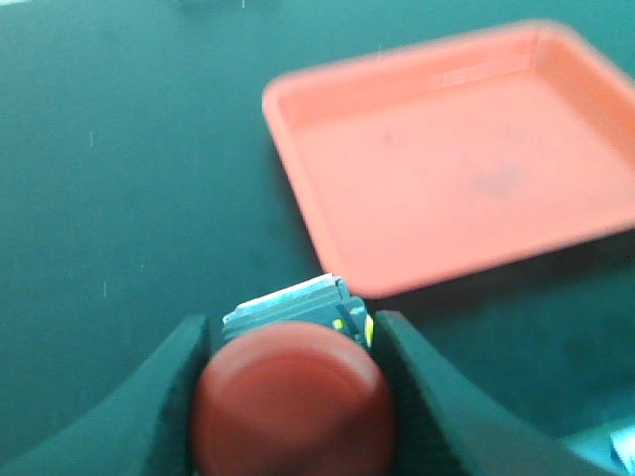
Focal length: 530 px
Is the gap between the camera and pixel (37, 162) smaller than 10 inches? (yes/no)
no
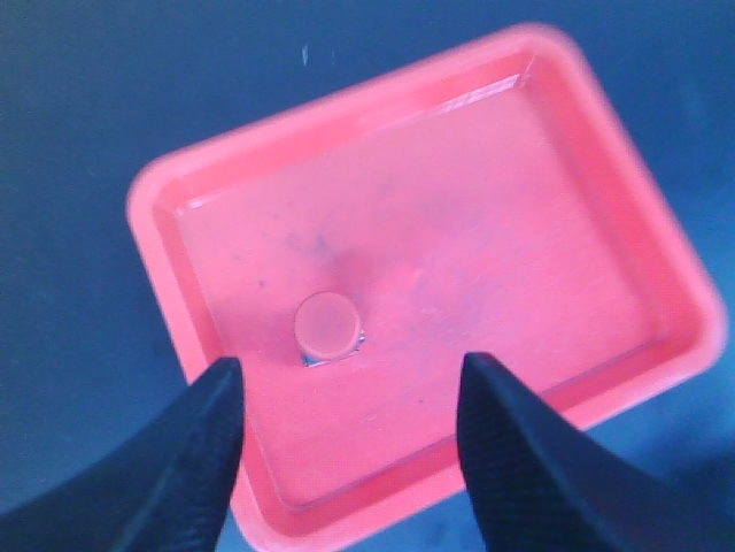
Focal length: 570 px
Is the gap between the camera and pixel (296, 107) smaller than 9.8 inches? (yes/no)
no
